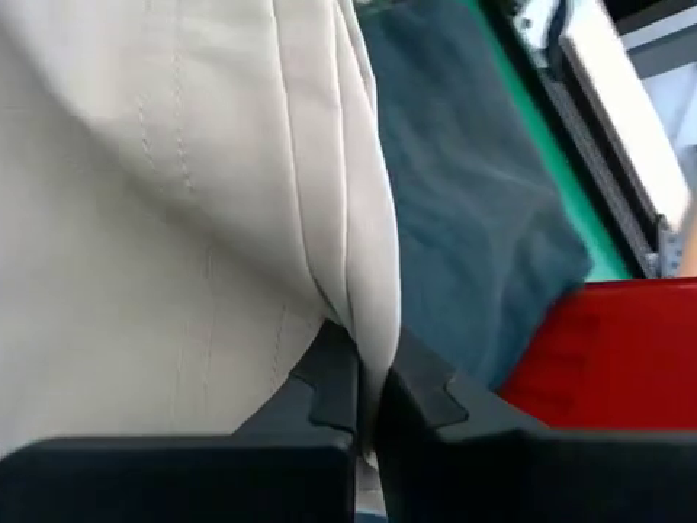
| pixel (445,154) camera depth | 0.31 m |
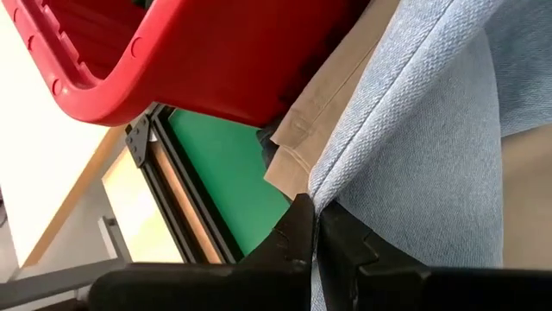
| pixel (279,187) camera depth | 0.24 m |
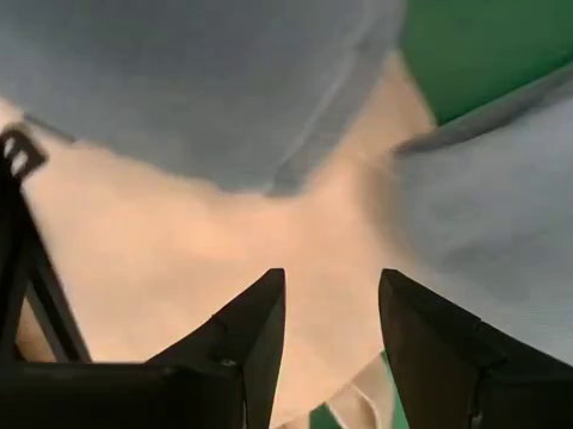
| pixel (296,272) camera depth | 0.18 m |
